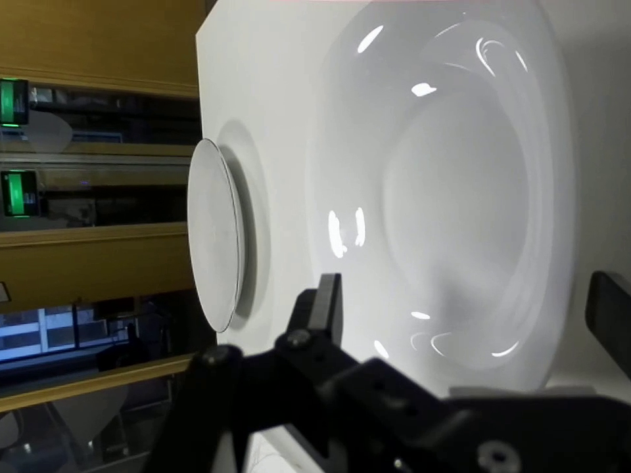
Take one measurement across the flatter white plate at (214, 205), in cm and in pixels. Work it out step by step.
Actual size ≈ 24.5 cm
Opposite edges: (211, 141), (222, 331)
Size in the image = √((222 - 211)² + (331 - 141)²) = 190 px
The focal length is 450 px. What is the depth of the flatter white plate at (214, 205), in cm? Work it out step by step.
Distance from the camera = focal length · actual size / size in the image = 450 · 24.5 / 190 = 58.0 cm
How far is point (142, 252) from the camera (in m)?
3.261
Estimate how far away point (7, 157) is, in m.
2.656
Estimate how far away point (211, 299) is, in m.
0.629
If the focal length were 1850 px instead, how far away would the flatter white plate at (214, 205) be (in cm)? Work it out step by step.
Distance from the camera = focal length · actual size / size in the image = 1850 · 24.5 / 190 = 238.6 cm
